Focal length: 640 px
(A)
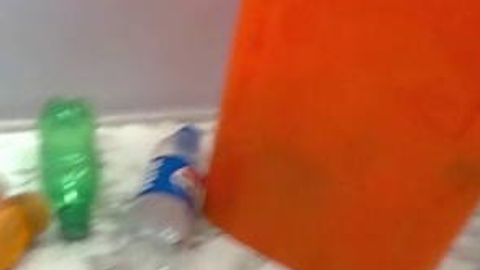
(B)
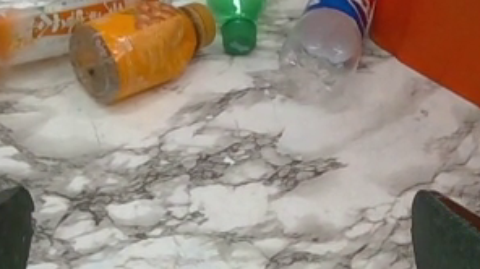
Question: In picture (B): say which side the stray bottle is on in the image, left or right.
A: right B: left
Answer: B

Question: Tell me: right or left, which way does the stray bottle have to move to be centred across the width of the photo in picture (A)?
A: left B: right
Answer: B

